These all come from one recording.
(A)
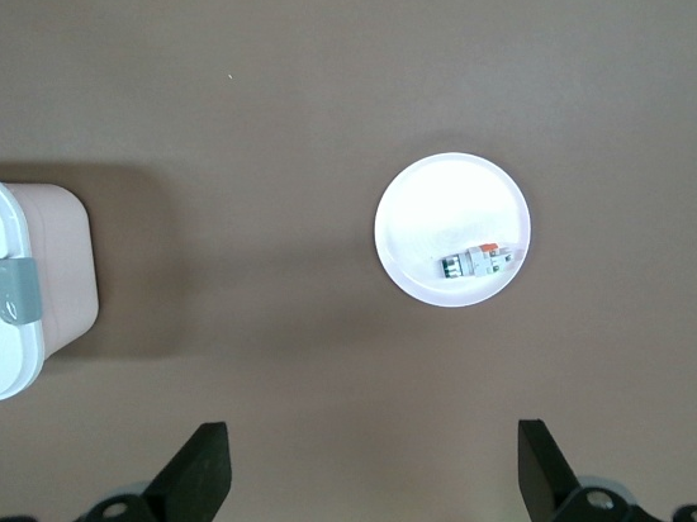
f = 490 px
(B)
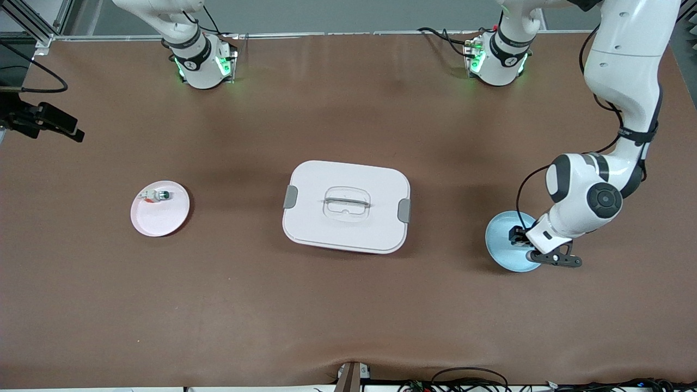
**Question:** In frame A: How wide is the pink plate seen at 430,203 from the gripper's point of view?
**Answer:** The estimated width of the pink plate seen at 430,203 is 18.6 cm.

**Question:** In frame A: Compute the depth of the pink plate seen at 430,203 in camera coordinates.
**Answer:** Relative to the camera, the pink plate seen at 430,203 sits at a depth of 58.6 cm.

